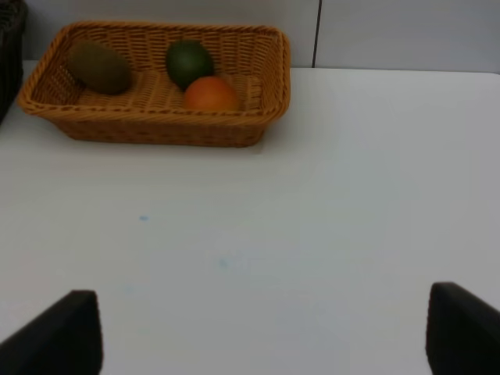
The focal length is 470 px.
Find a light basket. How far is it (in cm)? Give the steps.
Position in the image: (48, 101)
Endpoints: (26, 79), (290, 88)
Apparent size = sqrt((290 - 26)**2 + (88 - 79)**2) = 264 px
True size ~ 29.7 cm
Depth = focal length * true size / apparent size = 470 * 29.7 / 264 = 52.9 cm
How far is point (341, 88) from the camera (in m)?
0.640
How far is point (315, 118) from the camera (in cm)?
59.6
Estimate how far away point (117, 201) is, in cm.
50.1
